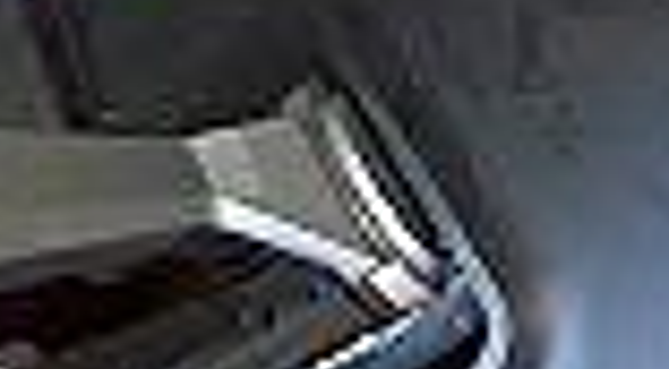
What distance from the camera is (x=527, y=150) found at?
1.273 feet

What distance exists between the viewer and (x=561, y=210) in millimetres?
381

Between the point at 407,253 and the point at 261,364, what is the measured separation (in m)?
0.09

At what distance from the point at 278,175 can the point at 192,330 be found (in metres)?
0.09

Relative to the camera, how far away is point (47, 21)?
535 mm

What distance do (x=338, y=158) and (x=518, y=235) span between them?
115 millimetres

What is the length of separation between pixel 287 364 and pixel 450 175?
129 mm

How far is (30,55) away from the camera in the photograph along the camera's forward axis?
20.20 inches

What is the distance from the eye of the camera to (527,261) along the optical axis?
0.39 metres

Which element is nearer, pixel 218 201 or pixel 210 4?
pixel 218 201

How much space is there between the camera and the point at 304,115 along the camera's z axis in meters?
0.34

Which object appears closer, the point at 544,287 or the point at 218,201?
the point at 218,201

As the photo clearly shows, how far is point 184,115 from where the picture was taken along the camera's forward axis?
49.2cm

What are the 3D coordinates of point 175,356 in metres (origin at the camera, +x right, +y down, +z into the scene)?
(-0.044, 0.047, 0.208)

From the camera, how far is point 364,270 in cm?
31.7

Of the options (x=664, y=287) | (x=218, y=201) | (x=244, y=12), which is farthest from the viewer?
(x=244, y=12)

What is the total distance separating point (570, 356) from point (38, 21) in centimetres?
41.4

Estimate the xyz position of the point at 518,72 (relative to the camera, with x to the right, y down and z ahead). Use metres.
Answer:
(0.097, -0.059, 0.392)

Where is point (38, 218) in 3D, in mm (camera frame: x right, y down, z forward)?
(-69, 8, 175)

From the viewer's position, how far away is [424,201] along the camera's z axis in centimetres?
37.2

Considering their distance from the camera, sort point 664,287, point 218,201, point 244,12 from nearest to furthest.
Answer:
point 218,201 → point 664,287 → point 244,12

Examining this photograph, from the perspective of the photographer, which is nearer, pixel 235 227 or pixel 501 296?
pixel 235 227

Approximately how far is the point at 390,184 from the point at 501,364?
102mm
